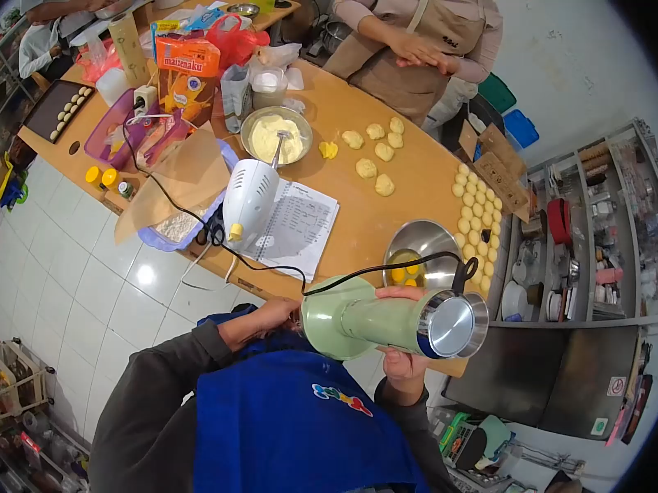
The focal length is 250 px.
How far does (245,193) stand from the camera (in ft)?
1.26

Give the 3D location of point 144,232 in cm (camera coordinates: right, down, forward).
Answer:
(-36.7, -2.9, 40.7)

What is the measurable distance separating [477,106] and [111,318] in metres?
3.50

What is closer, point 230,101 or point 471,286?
point 230,101

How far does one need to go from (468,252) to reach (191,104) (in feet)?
2.95

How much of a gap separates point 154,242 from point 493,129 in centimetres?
134.6

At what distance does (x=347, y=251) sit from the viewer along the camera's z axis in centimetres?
62.5

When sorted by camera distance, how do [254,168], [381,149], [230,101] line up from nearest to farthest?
[254,168] → [230,101] → [381,149]

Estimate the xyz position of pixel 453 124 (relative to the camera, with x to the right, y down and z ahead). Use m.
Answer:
(1.226, -1.176, 2.029)

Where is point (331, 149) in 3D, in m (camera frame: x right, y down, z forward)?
(0.010, -0.262, 0.652)

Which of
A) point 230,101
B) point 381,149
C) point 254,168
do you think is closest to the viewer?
point 254,168

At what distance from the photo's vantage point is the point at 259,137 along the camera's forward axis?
1.832 feet

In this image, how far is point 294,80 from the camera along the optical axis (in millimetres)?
665

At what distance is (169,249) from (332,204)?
0.39 m

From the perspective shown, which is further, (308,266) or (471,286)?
(471,286)

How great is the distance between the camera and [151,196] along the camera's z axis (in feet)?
1.43

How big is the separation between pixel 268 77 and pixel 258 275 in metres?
0.49

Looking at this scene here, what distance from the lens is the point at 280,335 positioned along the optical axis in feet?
1.42

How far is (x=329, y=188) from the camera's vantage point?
63.6cm

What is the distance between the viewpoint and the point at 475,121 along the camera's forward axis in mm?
1756

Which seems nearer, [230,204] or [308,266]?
[230,204]

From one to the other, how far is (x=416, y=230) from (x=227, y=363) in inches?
19.28

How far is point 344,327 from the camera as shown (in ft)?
1.07
